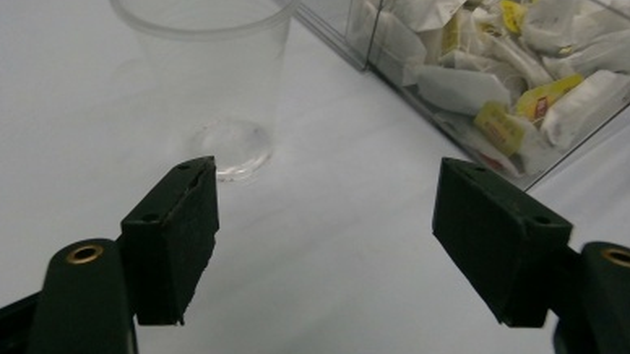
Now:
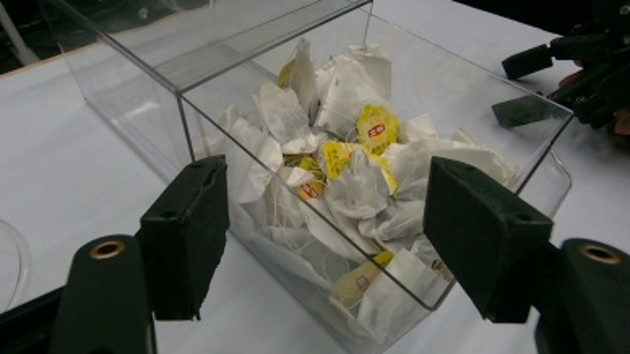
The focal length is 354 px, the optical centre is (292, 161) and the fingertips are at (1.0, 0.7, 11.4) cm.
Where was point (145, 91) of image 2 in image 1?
out of view
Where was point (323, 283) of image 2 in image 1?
[504, 98]
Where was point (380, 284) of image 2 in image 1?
[571, 99]
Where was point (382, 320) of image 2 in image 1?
[569, 127]
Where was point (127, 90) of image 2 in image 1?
out of view
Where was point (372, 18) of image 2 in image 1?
out of view
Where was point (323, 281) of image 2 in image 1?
[505, 96]
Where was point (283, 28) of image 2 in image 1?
out of view
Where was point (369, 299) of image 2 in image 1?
[555, 113]
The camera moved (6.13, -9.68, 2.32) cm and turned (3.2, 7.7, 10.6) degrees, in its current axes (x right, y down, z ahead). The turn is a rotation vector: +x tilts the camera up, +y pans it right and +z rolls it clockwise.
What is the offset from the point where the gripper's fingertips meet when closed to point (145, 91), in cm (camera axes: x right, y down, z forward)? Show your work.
Same point in image 1: out of view, so can't triangulate
Estimated depth ≈ 18.7 cm
Right of the camera = (x − centre x) × depth / focal length = (145 − 292) × 18.7 / 354 = -7.8 cm
Down from the camera = (y − centre y) × depth / focal length = (91 − 161) × 18.7 / 354 = -3.7 cm
From the fingertips = (right, down, depth) − fingertips = (-7.8, -3.7, 18.7) − (1.0, 0.7, 11.4) = (-8.8, -4.4, 7.3) cm
Between the fingers? no
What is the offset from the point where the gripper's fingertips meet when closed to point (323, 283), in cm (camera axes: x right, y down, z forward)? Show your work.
Same point in image 1: (504, 98)
Lens distortion: small
With the camera's turn undone = (504, 98) rotated by (-3.2, -7.7, -10.6) degrees = (430, 91)
Shift in y = 91 − 283 = -192 px
Pixels from centre = 91 − 161 = -70 px
Depth = (focal length × move down − pixels from centre × move ahead) / shift = (354 × (-9.68) − (-70) × 2.32) / (-192) = (-3426.72 − (-162.4)) / (-192) = -3264.32 / (-192) = 17.0 cm
Right of the camera = (x − centre x) × depth / focal length = (323 − 292) × 17.0 / 354 = 1.5 cm
Down from the camera = (y − centre y) × depth / focal length = (283 − 161) × 17.0 / 354 = 5.9 cm
From the fingertips = (right, down, depth) − fingertips = (1.5, 5.9, 17.0) − (1.0, 0.7, 11.4) = (0.5, 5.2, 5.6) cm
Between the fingers? no
